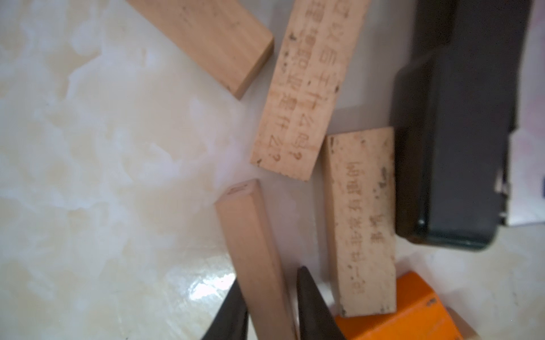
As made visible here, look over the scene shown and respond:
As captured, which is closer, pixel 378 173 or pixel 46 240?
pixel 378 173

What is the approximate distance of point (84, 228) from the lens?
9.6cm

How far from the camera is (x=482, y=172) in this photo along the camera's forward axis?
60 millimetres

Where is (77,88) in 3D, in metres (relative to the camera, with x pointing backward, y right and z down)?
(-0.084, -0.086, -0.034)

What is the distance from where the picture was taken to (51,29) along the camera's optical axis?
0.264ft

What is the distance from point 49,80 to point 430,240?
16.5cm

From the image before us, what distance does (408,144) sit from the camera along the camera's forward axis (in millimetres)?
67

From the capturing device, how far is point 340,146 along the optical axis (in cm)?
7.1

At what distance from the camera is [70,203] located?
9.4 cm

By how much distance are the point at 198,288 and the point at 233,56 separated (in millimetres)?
104

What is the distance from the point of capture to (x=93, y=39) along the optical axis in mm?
81

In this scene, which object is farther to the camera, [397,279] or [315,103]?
[397,279]

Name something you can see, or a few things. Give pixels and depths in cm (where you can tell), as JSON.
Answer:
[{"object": "orange block", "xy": [401, 308], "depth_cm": 8.5}, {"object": "black stapler", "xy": [453, 147], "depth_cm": 6.0}, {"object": "plain wood block", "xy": [251, 229]}, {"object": "printed block", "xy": [359, 221], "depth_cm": 7.7}]

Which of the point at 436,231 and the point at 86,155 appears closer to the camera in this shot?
the point at 436,231

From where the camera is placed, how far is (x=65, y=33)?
8.1 centimetres

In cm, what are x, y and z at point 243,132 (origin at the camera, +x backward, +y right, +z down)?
(-8.6, -1.2, -1.6)

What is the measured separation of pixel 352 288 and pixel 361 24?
9.6 cm

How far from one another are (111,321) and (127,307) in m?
0.01
